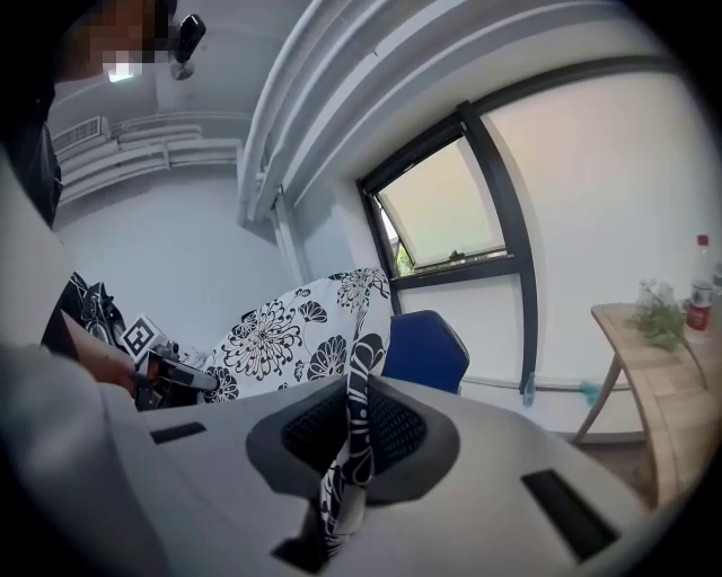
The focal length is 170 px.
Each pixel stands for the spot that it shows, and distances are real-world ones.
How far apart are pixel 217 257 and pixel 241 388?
1849 millimetres

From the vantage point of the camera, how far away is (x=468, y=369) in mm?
1055

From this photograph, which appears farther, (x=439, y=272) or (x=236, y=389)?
(x=439, y=272)

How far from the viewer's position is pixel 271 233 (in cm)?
177.7

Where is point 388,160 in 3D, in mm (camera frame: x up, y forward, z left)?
(906, 1016, -188)

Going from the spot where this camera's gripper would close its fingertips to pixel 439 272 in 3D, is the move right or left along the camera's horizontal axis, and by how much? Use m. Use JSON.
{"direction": "right", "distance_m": 0.496}

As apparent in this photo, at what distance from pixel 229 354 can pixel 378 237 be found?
3.978ft

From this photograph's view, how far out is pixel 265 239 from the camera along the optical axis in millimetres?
1739

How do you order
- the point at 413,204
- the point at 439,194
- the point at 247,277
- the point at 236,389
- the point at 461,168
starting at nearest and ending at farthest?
the point at 236,389 < the point at 461,168 < the point at 439,194 < the point at 413,204 < the point at 247,277

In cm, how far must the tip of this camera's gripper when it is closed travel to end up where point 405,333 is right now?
62.6

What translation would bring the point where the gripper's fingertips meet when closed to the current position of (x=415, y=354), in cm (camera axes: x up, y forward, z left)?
(-21.1, 54.7, -22.7)

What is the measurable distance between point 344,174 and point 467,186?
842 mm

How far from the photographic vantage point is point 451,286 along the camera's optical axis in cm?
101.7

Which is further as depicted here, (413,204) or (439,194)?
(413,204)

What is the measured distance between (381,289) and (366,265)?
1.085 meters

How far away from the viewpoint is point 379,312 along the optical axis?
11.9cm

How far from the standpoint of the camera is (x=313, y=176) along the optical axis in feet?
4.027

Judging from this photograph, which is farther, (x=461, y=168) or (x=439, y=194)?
(x=439, y=194)

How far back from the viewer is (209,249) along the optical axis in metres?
1.376

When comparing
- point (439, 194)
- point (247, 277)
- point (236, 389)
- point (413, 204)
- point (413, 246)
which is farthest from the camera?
point (247, 277)

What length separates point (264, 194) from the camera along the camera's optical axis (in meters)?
1.256

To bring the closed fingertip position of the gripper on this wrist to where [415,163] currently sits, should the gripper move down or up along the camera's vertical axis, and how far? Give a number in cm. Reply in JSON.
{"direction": "up", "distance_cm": 83.7}

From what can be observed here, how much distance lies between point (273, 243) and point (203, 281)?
844mm

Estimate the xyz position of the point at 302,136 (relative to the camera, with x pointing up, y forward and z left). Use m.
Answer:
(0.927, 0.793, 0.355)

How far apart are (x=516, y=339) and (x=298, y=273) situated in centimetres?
171.8

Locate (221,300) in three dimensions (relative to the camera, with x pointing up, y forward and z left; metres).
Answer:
(-0.104, 1.415, 1.392)

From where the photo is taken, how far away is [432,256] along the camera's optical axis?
1300 mm
